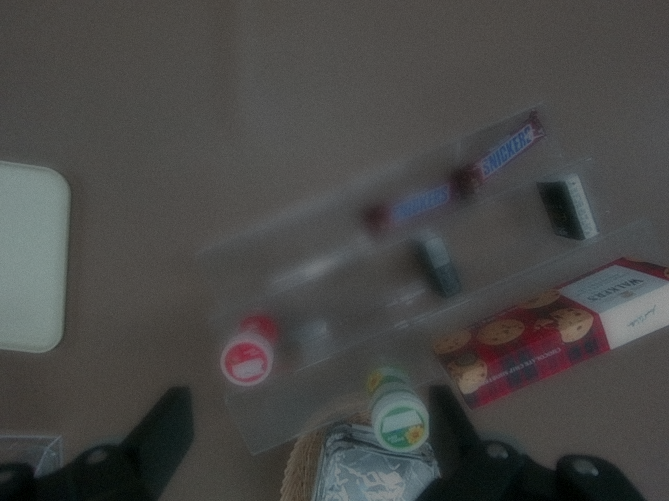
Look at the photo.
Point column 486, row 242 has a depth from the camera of 60 cm.
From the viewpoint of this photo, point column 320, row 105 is 56 cm away.
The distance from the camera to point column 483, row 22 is 56 cm.
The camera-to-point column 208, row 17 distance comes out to 54 cm.
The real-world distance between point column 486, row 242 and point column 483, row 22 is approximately 30 cm.
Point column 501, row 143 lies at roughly 52 cm from the camera.
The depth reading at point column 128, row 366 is 59 cm.
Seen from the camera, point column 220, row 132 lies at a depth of 55 cm.
